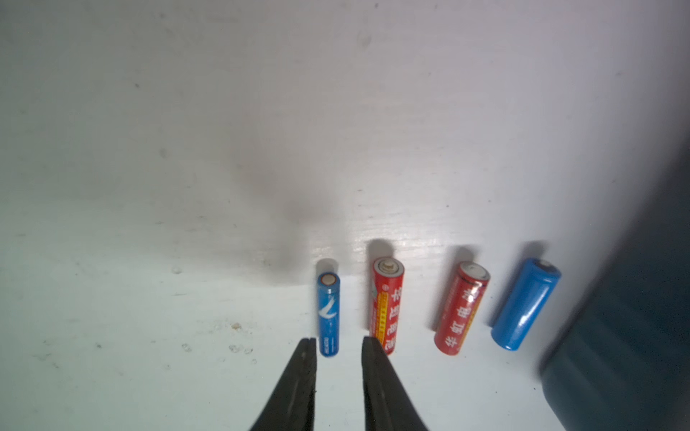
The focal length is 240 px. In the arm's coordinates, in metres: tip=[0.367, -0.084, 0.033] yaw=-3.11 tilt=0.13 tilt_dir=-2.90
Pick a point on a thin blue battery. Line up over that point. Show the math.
Thin blue battery: at (328, 314)
Spot straight below the gripper: (338, 317)
Gap right in the picture ≈ -0.004 m
Gap up in the picture ≈ 0.003 m
Picture right, in the arm's axes = (cos(yaw), sin(yaw)) = (cos(-3.11), sin(-3.11)) = (-1.000, -0.032)
Picture up, in the arm's axes = (-sin(yaw), cos(yaw)) = (0.032, -1.000)
Move = gap right × picture right + gap up × picture up = -0.004 × (-1.000, -0.032) + 0.003 × (0.032, -1.000) = (0.004, -0.003) m
Target = tip + move = (0.367, -0.084) + (0.004, -0.003) = (0.371, -0.087) m
Distance to move = √(0.004² + (-0.003)²) = 0.005 m
Lined up before moving (within 0.02 m)? 0.005 < 0.02, so yes
